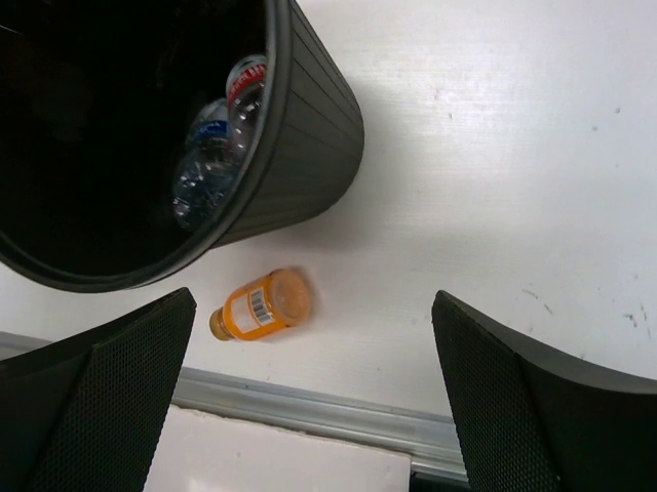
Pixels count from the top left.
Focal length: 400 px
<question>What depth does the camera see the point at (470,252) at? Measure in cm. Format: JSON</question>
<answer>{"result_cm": 40.1}</answer>
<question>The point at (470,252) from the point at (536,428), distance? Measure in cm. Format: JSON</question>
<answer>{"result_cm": 34.3}</answer>
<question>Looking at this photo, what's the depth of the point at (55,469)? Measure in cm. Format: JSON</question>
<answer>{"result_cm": 7.7}</answer>
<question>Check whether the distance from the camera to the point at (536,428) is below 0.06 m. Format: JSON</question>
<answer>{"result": false}</answer>
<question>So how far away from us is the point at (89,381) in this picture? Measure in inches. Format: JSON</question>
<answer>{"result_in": 3.4}</answer>
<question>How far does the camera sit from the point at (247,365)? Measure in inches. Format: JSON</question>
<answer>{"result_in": 19.6}</answer>
